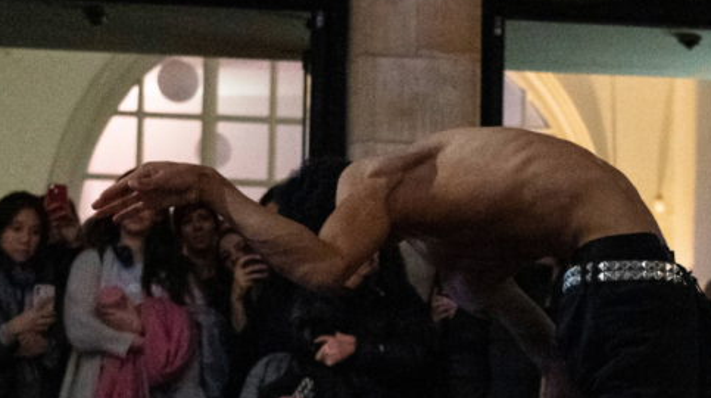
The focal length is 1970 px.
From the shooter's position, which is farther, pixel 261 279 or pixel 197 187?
pixel 261 279

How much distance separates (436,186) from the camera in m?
4.79

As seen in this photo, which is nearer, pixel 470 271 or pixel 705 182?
pixel 470 271

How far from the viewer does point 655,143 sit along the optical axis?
26422mm

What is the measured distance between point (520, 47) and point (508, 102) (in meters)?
17.0

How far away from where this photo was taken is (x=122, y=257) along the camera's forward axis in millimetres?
8378

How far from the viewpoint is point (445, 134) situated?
496cm

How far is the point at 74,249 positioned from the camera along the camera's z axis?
856 centimetres

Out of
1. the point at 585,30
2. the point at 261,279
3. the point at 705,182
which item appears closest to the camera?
the point at 261,279

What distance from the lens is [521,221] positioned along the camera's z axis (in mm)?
4894

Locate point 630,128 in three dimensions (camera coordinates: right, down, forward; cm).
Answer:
(373, -95, 2658)

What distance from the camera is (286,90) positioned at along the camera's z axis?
59.1 feet

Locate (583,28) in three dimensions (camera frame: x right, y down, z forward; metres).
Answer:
(1.12, -0.84, 9.71)

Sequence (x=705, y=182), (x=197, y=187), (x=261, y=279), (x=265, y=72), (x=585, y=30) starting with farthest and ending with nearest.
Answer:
(x=705, y=182) > (x=265, y=72) > (x=585, y=30) > (x=261, y=279) > (x=197, y=187)

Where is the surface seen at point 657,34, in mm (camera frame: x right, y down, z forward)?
(1514, -826, 9856)

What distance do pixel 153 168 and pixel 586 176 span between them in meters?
1.13

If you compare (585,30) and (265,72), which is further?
(265,72)

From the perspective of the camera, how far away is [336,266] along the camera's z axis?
15.1 ft

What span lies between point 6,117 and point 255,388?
9.30 meters

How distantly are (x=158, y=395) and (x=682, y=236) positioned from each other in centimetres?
1822

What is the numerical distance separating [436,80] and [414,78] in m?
0.10

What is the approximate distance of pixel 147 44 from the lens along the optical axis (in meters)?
10.7

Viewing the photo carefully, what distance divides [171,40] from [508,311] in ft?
18.0
